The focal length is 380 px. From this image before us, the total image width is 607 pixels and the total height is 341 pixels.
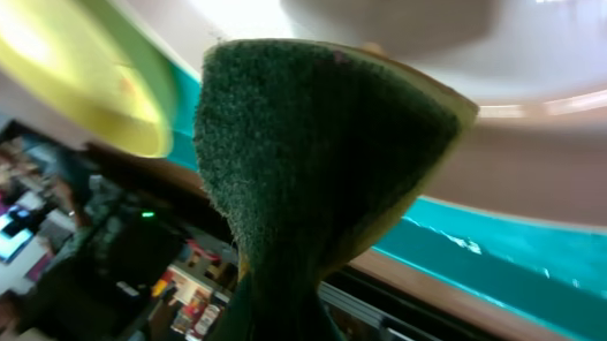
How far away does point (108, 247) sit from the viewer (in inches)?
12.73

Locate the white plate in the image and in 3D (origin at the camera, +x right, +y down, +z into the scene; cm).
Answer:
(393, 19), at (2.3, -3.9, 9.6)

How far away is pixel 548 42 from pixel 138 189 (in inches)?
13.75

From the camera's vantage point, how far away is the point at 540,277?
6.14 inches

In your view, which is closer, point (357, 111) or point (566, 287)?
point (357, 111)

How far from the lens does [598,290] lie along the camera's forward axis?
146 mm

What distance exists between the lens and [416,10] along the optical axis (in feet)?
0.299

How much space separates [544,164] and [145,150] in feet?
0.694

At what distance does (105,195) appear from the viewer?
361mm

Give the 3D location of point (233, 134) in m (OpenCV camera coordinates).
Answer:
(-0.016, -0.008, 0.082)

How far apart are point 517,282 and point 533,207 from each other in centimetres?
6.0

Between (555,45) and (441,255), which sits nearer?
(555,45)

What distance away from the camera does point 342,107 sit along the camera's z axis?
0.078 m

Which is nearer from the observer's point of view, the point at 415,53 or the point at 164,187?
the point at 415,53

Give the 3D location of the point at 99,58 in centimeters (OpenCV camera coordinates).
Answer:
(-11.5, -6.4, 20.0)

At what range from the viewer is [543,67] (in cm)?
8.7

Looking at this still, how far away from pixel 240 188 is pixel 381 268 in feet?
0.630

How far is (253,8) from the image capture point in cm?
11.4
